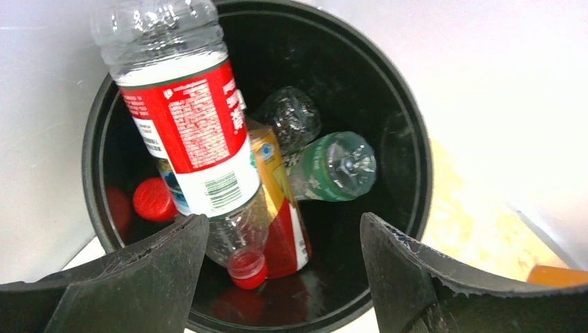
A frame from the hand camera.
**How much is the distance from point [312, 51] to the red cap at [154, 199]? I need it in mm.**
About 172 millimeters.

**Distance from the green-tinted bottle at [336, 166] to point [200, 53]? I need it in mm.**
About 150 millimeters.

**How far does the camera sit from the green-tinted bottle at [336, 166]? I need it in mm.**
About 263 millimeters.

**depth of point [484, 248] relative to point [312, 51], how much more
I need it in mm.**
About 307 millimeters.

